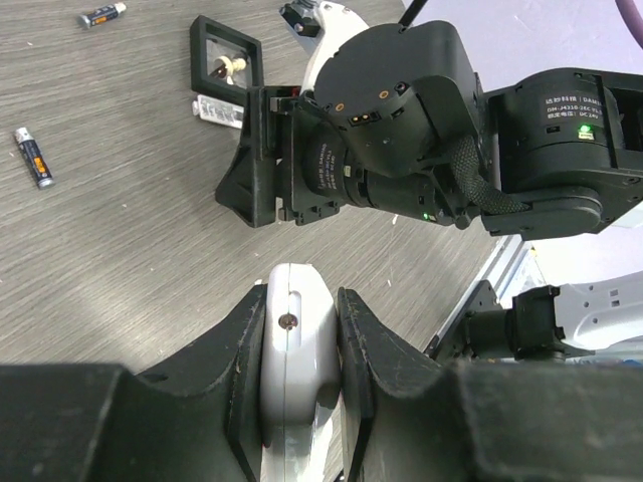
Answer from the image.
- the point at column 47, row 334 depth value (cm): 27.5
- the white remote control located at column 293, row 346 camera depth (cm): 10.6
- distance from camera to the point at column 213, row 133 (cm): 39.9
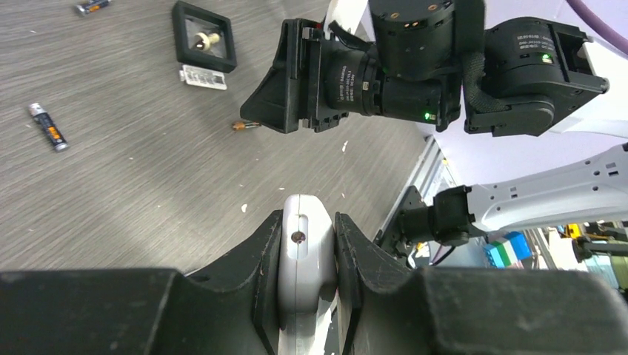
- the point at column 418, row 31 depth value (cm): 19.8
- the remote control located at column 302, row 248 camera depth (cm): 10.8
- distance from camera to the point at column 491, row 222 (cm): 46.2
